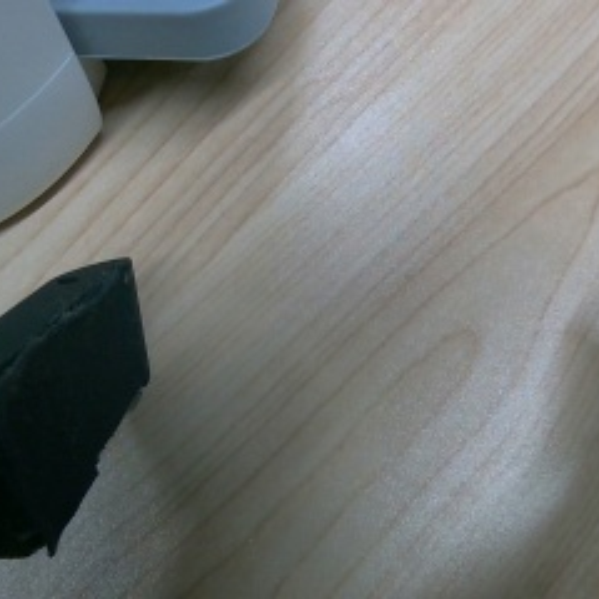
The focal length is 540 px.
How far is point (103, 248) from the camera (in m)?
0.110
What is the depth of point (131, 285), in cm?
8.6
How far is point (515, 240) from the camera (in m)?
0.112
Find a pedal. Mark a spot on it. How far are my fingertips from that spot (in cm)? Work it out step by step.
Where the fingertips would meet: pixel (400, 309), depth ~ 11.2 cm
Pedal: pixel (160, 28), depth ~ 9.5 cm
Forward = object depth - fingertip depth = 9.5 - 11.2 = -1.7 cm
Right of the fingertips ~ -4.3 cm
Down from the fingertips ~ -5.0 cm
Straight-line distance = sqrt(forward**2 + right**2 + down**2) = sqrt((-1.7)**2 + (-4.3)**2 + (-5.0)**2) = 6.8 cm
